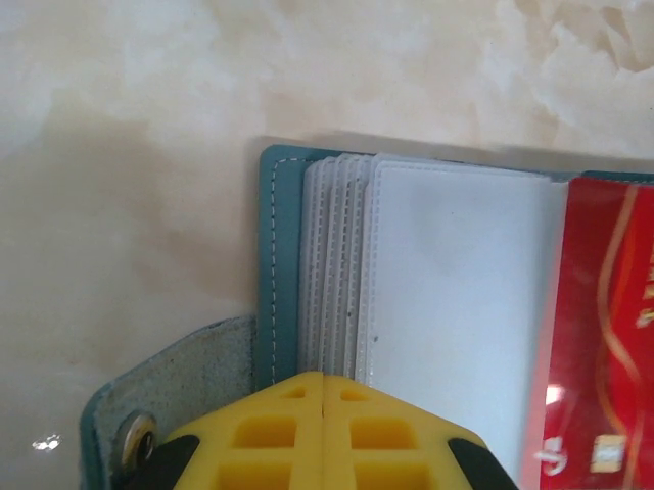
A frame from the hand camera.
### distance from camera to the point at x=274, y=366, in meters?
about 0.095 meters

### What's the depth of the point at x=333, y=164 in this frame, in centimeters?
about 9.4 centimeters

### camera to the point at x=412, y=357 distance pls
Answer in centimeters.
about 9.7 centimeters

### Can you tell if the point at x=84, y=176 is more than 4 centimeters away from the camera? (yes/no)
yes

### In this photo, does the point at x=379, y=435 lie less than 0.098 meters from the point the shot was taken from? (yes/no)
yes

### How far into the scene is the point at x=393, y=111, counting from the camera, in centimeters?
about 11.1 centimeters

